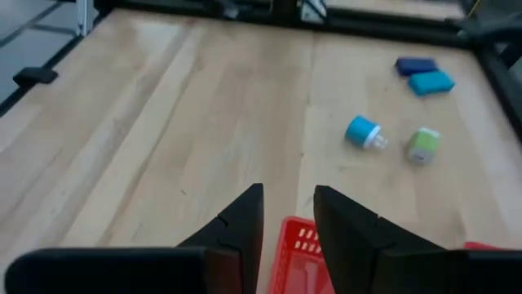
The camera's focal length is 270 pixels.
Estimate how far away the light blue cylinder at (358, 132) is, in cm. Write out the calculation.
Actual size ≈ 3.4 cm
Edges: (353, 142), (367, 120)
Size in pixels = √((367 - 353)² + (142 - 120)²) = 26 px
Distance from the camera = focal length × actual size / size in pixels = 270 × 3.4 / 26 = 35.3 cm
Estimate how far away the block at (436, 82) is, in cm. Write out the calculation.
Actual size ≈ 6.6 cm
Edges: (409, 86), (452, 80)
Size in pixels = √((452 - 409)² + (86 - 80)²) = 43 px
Distance from the camera = focal length × actual size / size in pixels = 270 × 6.6 / 43 = 41.4 cm
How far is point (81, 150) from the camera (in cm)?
33.1
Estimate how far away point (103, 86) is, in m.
0.404
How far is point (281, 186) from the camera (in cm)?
31.1
